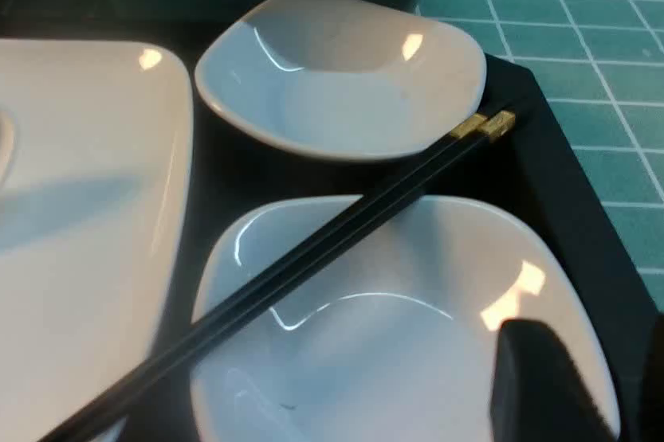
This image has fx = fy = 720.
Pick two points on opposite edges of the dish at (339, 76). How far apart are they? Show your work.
Real size ≈ 12.2 cm
Edges: (211, 45), (468, 114)
Size in pixels = √((468 − 211)² + (114 − 45)²) = 266 px
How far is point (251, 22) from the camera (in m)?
0.36
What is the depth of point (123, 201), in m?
0.29
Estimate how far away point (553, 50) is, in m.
0.42
